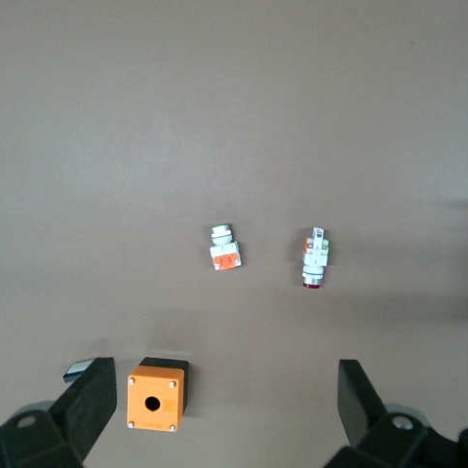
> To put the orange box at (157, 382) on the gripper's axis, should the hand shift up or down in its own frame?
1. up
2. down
2.
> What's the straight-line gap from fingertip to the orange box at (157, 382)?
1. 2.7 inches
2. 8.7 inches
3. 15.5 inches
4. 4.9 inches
3.
